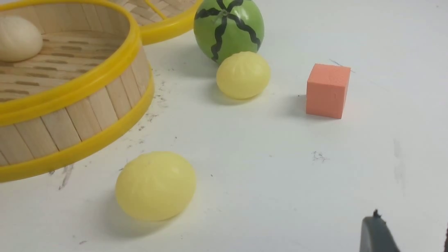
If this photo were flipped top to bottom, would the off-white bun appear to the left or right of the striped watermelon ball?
left
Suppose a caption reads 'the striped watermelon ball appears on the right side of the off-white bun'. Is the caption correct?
yes
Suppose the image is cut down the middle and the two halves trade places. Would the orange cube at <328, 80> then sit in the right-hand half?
no
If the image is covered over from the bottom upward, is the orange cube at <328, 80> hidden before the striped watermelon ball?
yes
